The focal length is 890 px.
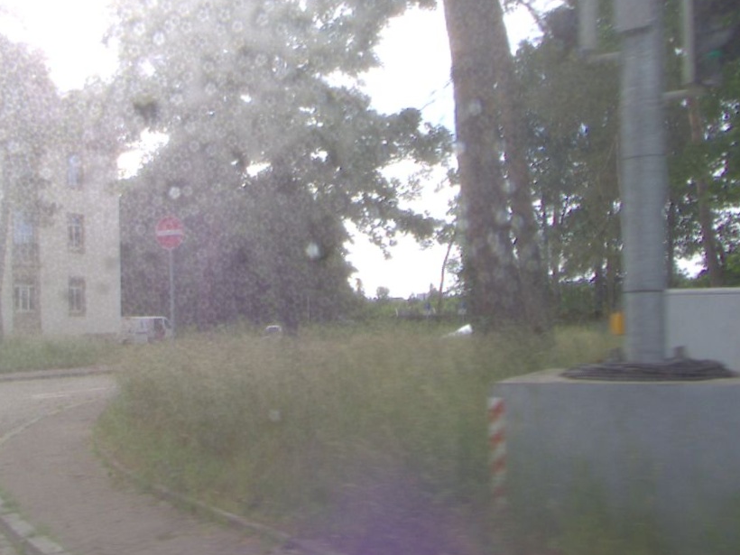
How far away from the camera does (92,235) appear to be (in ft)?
168

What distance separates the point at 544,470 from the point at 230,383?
3979 mm

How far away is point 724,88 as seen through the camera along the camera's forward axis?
17.1ft

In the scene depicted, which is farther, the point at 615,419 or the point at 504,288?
the point at 504,288

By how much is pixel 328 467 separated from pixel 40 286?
1732 inches

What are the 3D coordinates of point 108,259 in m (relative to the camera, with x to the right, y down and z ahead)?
(-15.93, -1.09, 52.65)

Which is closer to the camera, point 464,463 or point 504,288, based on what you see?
point 464,463

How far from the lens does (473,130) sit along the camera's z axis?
38.6ft

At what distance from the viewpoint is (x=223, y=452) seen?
7608 mm

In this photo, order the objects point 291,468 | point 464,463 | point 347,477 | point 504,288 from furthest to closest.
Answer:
point 504,288 → point 291,468 → point 347,477 → point 464,463

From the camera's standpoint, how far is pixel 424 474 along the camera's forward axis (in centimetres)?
519

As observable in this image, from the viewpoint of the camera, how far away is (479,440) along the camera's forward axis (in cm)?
553

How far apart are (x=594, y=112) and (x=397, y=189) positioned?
12424mm

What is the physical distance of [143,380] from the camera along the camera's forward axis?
10133 mm

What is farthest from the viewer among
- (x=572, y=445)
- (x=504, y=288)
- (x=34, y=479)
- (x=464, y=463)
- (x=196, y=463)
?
(x=504, y=288)

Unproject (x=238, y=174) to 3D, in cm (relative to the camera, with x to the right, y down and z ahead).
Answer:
(-312, -232, 2079)

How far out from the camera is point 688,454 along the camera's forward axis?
4518mm

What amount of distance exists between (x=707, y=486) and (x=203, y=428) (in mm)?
4694

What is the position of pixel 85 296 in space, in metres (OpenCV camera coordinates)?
(-16.70, 1.01, 50.44)

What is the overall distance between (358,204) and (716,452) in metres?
17.8

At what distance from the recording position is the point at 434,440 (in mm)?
5756

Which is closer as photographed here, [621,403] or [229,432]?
[621,403]

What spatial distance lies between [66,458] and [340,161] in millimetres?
10176
